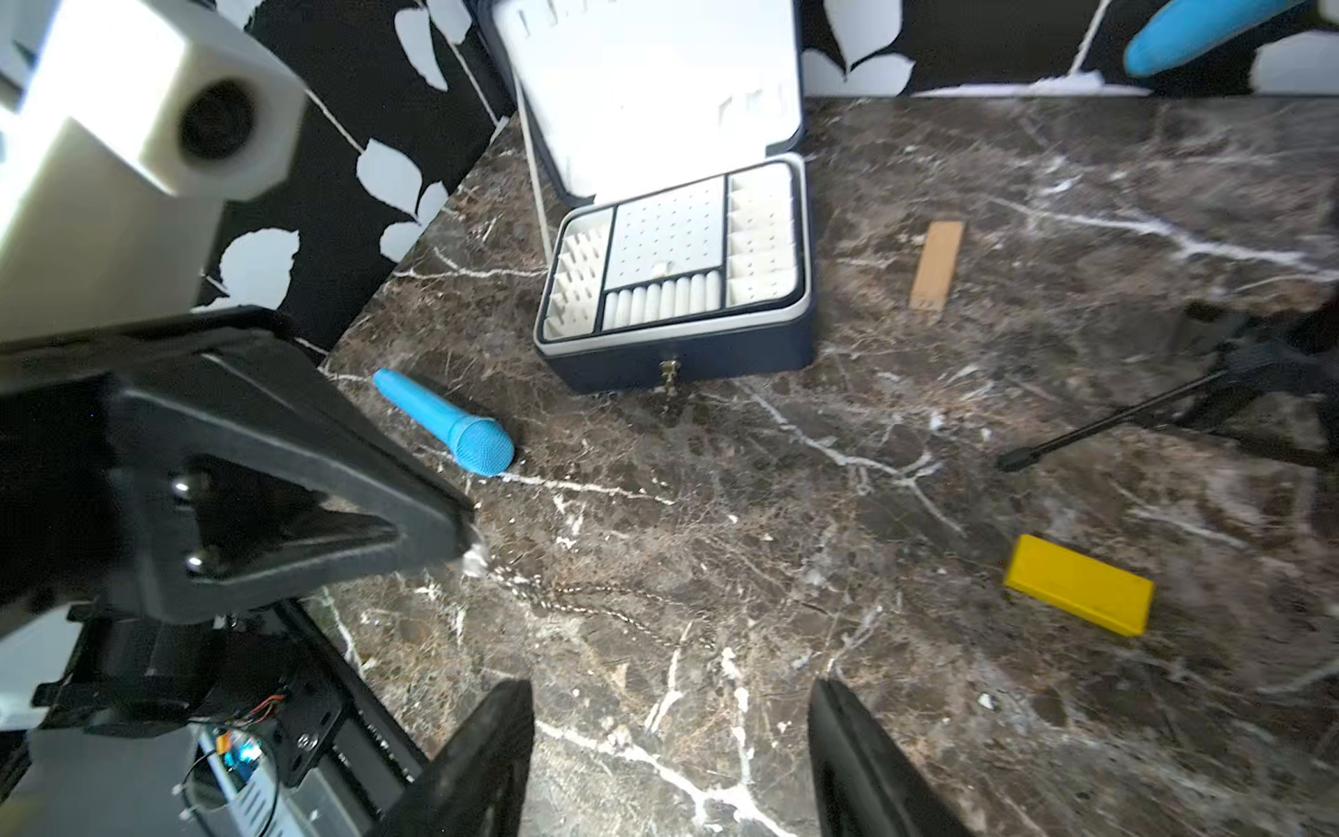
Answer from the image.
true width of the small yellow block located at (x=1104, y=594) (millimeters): 32
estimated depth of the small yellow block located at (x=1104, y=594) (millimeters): 255
